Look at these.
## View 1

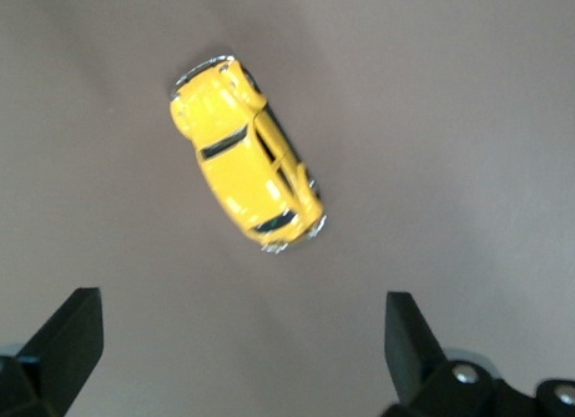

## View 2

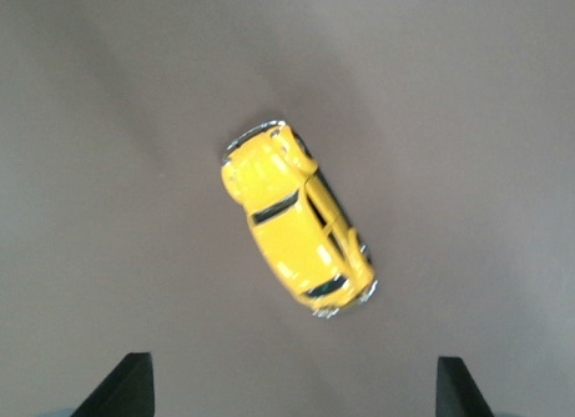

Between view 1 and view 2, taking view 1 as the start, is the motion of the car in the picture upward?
no
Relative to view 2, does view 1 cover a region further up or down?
down
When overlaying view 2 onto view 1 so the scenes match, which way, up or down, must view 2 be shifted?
up
